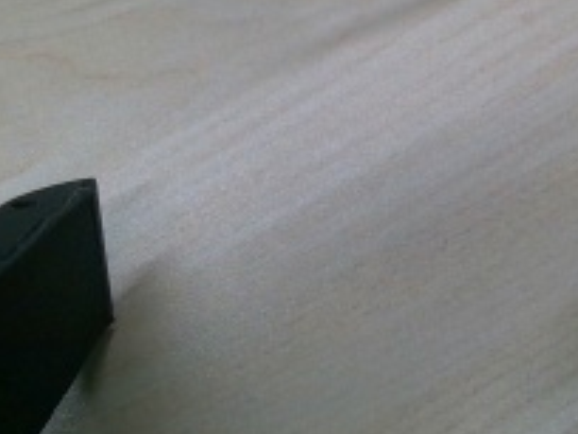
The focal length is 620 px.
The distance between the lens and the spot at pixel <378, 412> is 3.8 inches.
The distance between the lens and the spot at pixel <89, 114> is 4.8 inches.
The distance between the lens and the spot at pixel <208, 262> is 4.3 inches.
